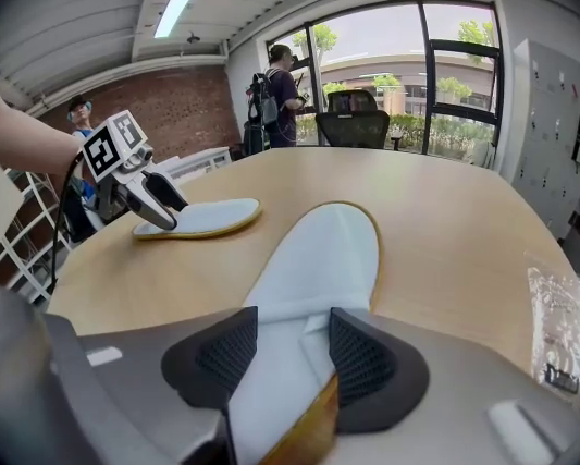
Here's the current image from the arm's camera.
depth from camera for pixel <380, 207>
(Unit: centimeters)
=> 21.1 cm
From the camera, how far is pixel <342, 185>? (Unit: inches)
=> 11.4 in
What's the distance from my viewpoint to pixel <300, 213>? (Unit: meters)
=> 0.228 m
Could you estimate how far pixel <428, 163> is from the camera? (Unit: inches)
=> 14.0 in
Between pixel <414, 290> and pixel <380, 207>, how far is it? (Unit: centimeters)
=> 13.5 cm
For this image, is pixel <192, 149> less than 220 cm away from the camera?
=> Nope
